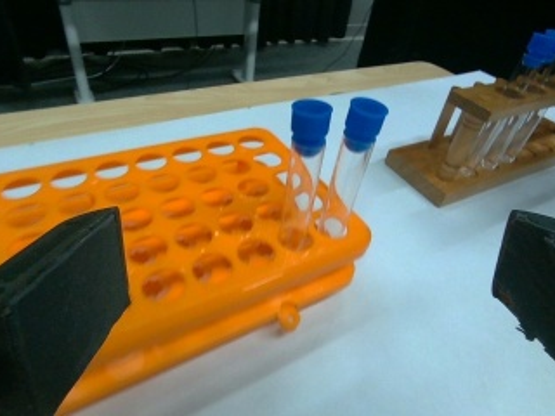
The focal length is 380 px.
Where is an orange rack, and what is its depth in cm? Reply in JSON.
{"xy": [219, 281], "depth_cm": 16.5}
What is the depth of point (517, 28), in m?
1.002
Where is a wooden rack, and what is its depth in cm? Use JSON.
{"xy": [424, 162], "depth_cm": 32.4}
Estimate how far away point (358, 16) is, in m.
2.596
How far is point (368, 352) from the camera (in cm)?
20.0
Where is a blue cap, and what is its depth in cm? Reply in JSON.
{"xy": [366, 111], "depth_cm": 15.2}
